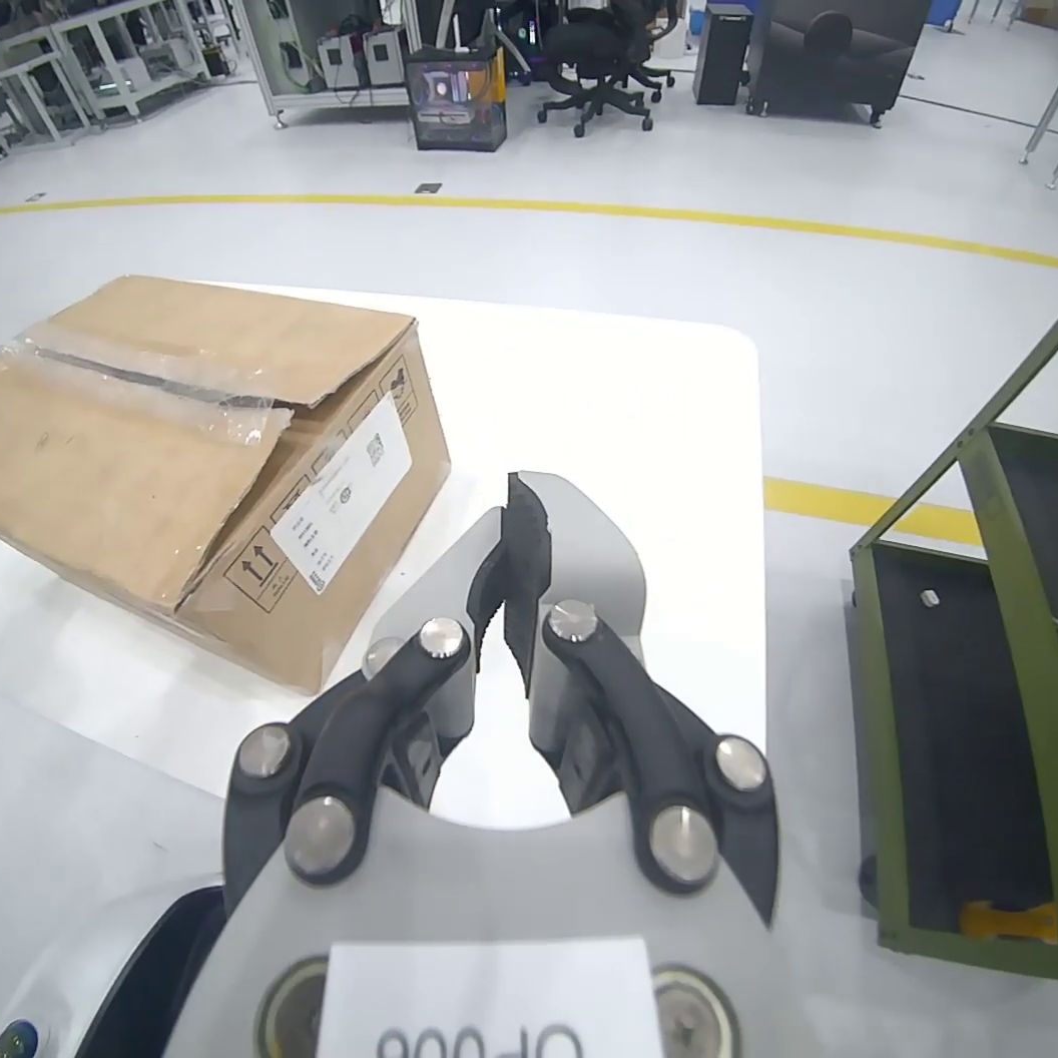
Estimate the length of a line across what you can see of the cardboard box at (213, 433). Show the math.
True span: about 33.3 cm
Edges: (33, 327), (404, 546)
Span in the image = sqrt((404 - 33)^2 + (546 - 327)^2) = 431 px
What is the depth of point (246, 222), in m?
2.236
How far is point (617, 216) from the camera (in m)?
2.035
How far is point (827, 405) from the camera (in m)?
1.329
